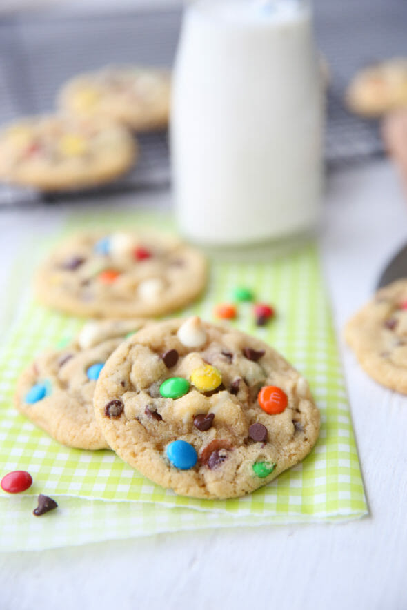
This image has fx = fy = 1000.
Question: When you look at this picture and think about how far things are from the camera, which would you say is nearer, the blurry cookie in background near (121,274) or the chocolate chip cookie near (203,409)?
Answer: The chocolate chip cookie.

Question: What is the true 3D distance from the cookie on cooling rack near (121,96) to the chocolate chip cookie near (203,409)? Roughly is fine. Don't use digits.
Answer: Thirty-three centimetres.

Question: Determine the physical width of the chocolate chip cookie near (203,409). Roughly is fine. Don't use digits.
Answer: Eight centimetres.

